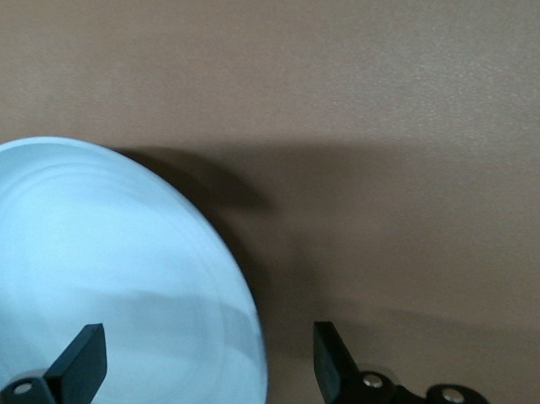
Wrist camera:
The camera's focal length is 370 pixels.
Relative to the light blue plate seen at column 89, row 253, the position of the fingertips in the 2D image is lower.
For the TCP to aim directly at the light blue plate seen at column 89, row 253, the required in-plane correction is 68 mm left and 24 mm up.
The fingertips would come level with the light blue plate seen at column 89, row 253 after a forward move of 41 mm.
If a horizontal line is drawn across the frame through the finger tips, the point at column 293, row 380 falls below it.
